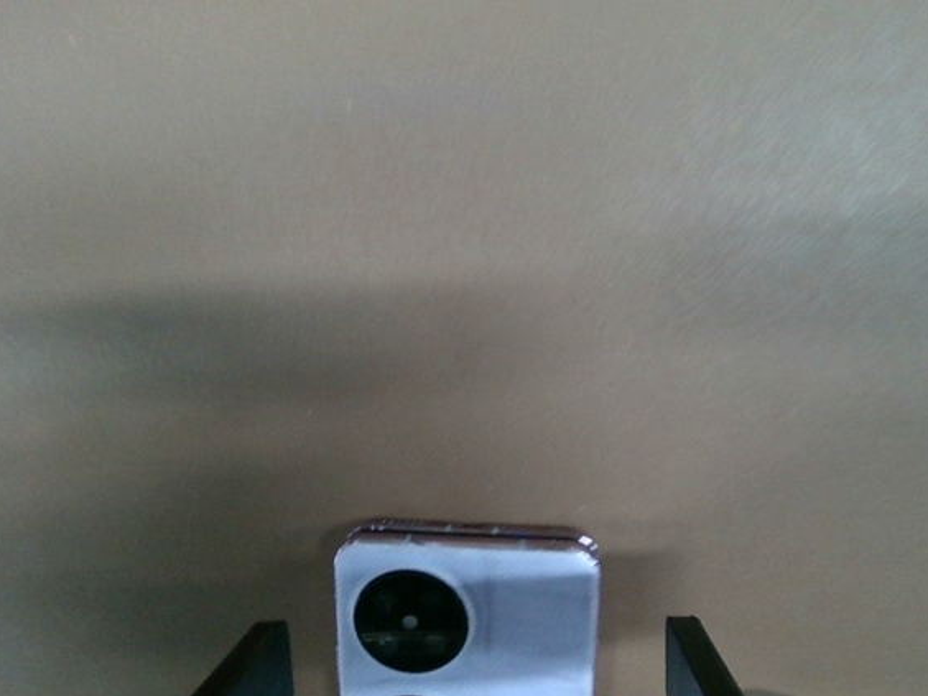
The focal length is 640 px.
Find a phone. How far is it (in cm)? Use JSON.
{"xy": [468, 621], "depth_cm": 17.0}
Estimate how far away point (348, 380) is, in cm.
17.6
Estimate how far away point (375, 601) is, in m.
0.171
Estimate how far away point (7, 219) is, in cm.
17.1
